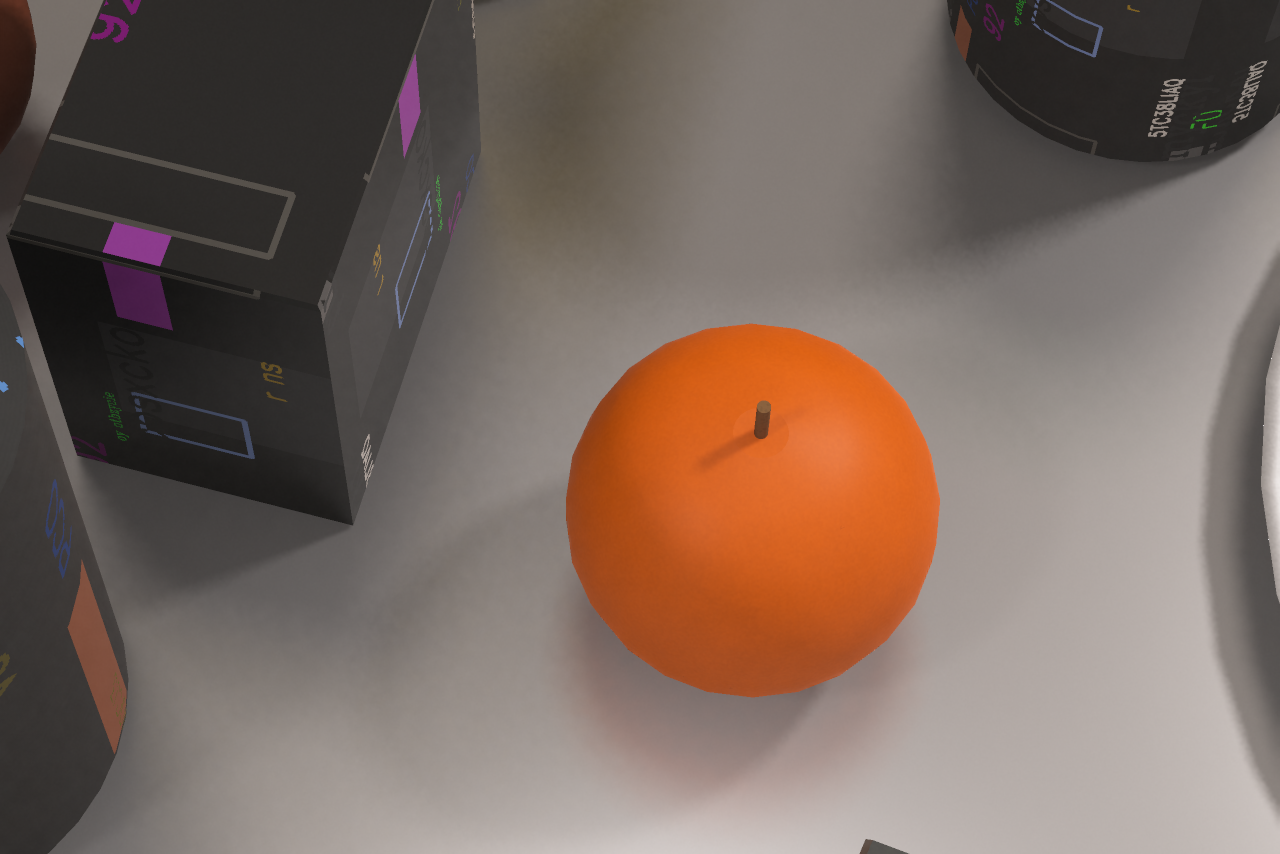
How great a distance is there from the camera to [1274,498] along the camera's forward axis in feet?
2.001

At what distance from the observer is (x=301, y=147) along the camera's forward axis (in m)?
0.555

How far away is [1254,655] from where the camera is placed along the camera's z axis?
61.1cm

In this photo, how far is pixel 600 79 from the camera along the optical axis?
667 millimetres

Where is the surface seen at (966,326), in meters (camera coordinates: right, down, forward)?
(0.066, -0.020, 0.642)

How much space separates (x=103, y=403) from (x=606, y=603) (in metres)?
0.105

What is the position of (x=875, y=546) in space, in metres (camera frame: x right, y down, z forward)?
(0.042, 0.021, 0.561)

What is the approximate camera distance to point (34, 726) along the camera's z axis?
54.0 cm

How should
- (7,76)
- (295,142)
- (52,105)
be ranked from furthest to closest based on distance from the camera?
(52,105), (7,76), (295,142)

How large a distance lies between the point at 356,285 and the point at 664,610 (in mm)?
80

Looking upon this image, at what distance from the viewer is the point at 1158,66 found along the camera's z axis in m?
0.622

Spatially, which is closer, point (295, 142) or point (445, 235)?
point (295, 142)

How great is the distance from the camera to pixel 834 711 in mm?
604

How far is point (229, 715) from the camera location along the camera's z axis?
602 mm

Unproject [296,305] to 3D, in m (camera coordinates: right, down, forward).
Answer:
(-0.059, -0.021, 0.542)

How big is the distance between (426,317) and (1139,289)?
14.6 centimetres

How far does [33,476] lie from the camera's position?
1.628ft

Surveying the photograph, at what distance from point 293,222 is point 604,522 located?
0.078 m

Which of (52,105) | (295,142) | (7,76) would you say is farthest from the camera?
(52,105)

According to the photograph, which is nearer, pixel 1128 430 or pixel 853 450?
pixel 853 450

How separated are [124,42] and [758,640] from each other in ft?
0.510

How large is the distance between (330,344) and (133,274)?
0.036m
